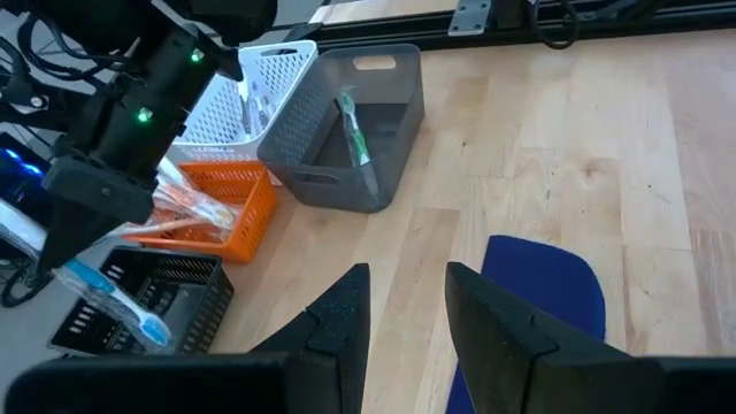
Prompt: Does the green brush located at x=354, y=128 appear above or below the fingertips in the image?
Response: Above.

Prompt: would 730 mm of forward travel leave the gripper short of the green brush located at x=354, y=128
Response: No.

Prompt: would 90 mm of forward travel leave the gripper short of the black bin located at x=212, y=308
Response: Yes.

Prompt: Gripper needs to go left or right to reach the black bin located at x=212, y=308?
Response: left

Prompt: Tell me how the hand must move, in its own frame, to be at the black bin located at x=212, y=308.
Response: Left: 164 mm, down: 155 mm, forward: 206 mm.

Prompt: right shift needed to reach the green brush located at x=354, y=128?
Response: No.

